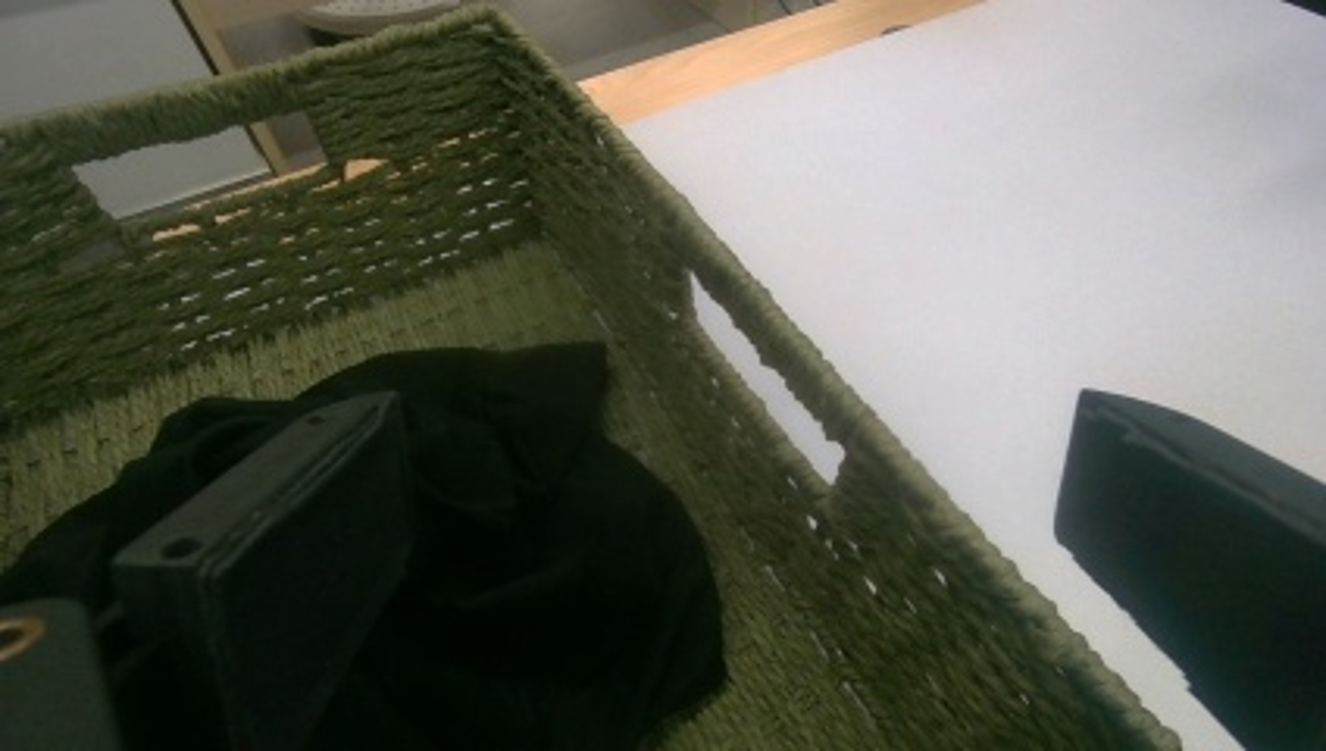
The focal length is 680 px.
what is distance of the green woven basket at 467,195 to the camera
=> Approximately 32 cm.
